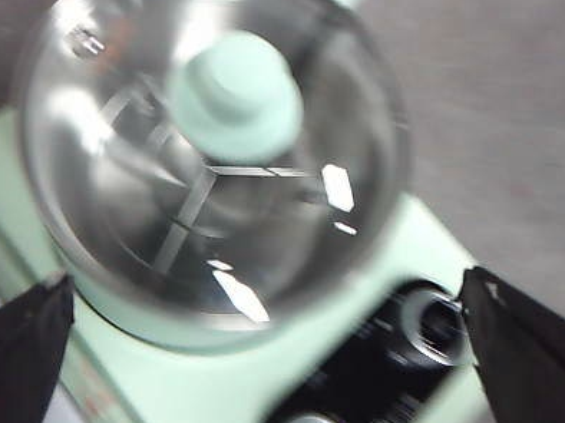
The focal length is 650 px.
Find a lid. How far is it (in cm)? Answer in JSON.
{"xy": [217, 135], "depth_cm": 23.1}
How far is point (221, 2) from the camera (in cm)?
29.4
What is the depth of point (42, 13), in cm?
41.9
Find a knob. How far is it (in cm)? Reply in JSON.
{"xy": [233, 93], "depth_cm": 21.9}
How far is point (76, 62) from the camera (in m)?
0.261
